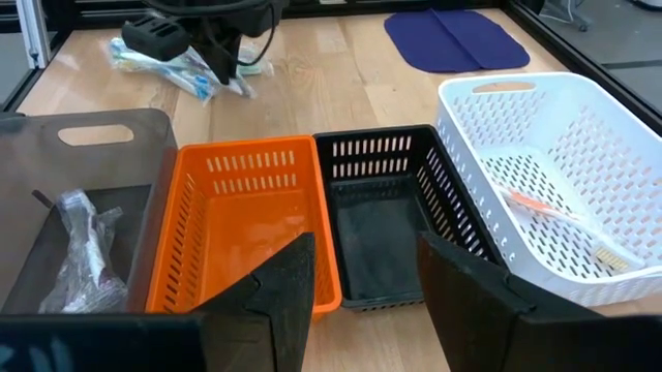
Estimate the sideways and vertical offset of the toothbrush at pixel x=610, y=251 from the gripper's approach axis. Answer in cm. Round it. 21 cm to the right, 9 cm down.
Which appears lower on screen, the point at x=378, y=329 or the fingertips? The point at x=378, y=329.
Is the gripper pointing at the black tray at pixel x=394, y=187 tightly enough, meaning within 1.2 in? No.
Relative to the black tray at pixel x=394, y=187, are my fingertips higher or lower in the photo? Lower.
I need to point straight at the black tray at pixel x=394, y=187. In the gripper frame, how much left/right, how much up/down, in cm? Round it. 5 cm to the right, 6 cm down.
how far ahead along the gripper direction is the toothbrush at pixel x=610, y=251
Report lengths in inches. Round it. 5 in.
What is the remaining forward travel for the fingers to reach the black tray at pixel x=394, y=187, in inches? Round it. 8 in.
